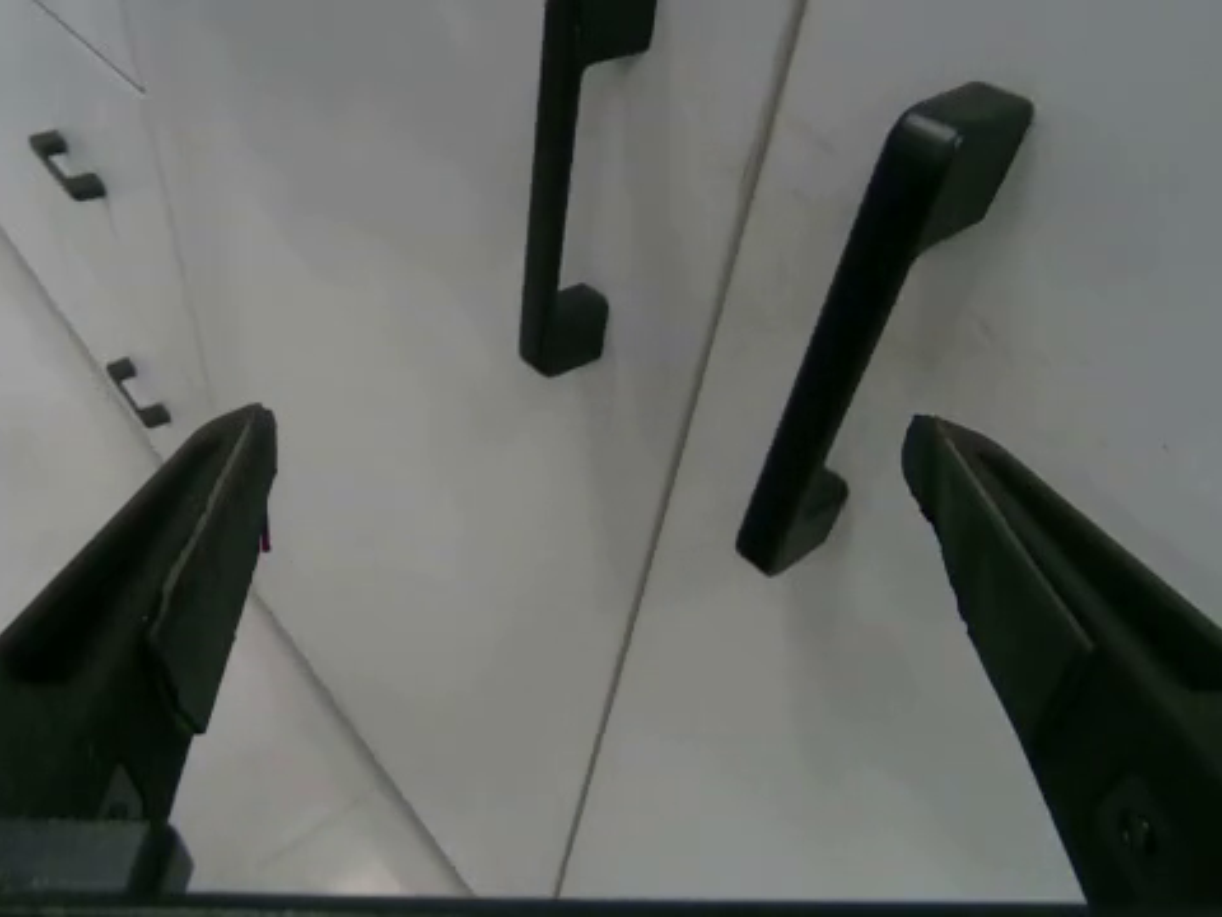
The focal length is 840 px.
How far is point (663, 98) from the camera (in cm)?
18.2
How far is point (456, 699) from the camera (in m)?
0.425
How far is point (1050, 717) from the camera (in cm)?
8.8
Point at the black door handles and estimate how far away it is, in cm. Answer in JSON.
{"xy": [869, 319], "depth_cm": 13.1}
